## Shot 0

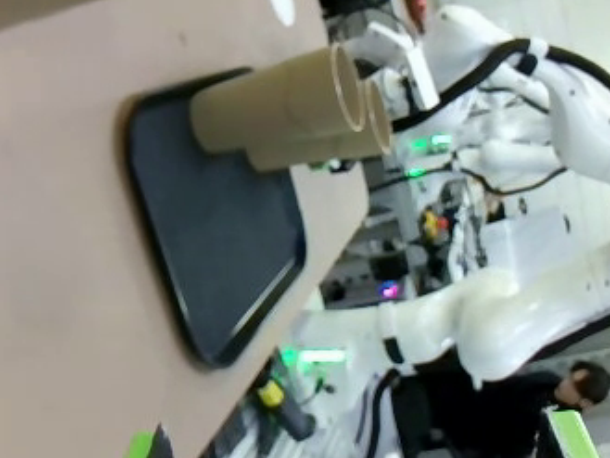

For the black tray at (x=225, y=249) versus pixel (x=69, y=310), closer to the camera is pixel (x=69, y=310).
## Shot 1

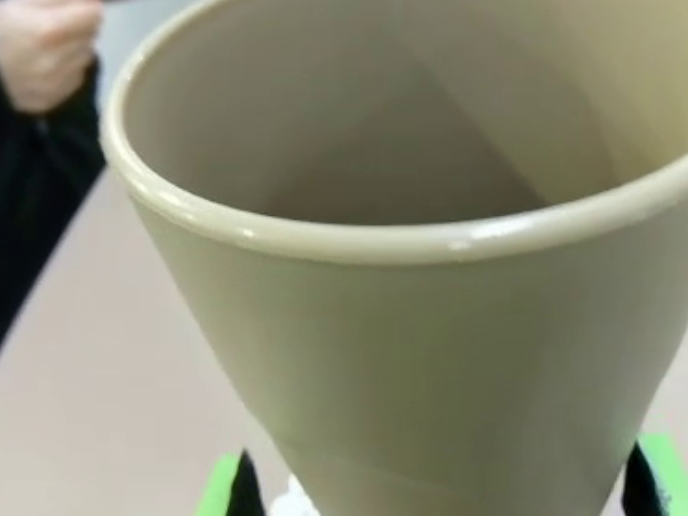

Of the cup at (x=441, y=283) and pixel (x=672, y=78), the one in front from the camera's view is the cup at (x=441, y=283).
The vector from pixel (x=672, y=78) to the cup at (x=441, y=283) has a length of 64 millimeters.
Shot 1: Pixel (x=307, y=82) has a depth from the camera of 122 millimeters.
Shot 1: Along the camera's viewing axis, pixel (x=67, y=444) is 239 millimeters out.
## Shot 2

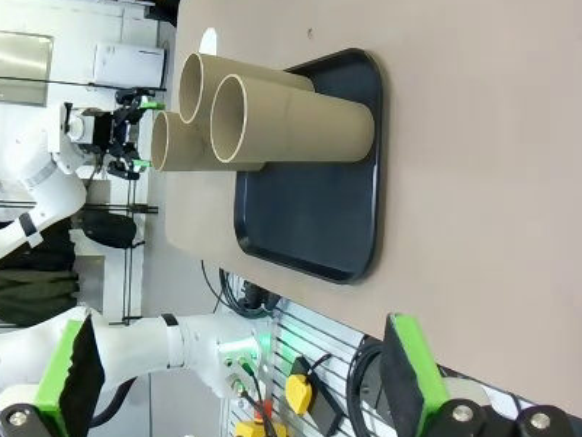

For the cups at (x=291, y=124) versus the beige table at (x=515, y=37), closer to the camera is the beige table.
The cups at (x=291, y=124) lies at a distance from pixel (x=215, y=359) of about 663 millimeters.
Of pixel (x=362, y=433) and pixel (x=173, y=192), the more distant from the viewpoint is pixel (x=173, y=192).
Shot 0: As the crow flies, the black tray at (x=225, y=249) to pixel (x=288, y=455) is 517 millimeters.
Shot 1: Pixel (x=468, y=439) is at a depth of 70 millimeters.
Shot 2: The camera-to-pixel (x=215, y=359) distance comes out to 1019 millimeters.
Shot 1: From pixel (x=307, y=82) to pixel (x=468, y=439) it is 76 millimeters.
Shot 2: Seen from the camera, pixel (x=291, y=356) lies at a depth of 973 millimeters.
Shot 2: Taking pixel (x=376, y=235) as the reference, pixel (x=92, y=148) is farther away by 269 millimeters.
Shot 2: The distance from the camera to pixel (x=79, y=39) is 3936 millimeters.
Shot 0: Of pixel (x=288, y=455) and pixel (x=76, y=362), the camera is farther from pixel (x=288, y=455).
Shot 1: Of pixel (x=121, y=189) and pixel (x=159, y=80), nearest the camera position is pixel (x=159, y=80).
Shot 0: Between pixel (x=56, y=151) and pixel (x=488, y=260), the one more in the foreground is pixel (x=56, y=151).
